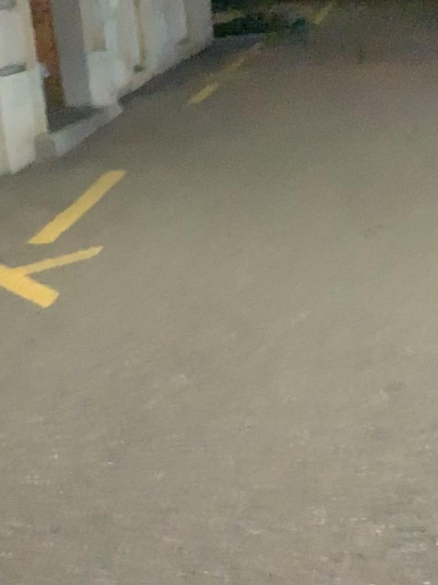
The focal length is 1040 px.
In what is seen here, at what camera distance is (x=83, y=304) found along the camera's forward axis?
4616 millimetres

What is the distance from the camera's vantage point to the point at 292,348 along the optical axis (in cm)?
401

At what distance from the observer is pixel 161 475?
124 inches

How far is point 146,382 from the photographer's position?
3.81m

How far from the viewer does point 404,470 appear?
305cm

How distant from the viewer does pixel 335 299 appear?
4479 millimetres

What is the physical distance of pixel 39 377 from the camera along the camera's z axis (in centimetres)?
390

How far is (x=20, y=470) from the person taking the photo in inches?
127

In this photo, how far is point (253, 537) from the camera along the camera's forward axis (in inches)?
109
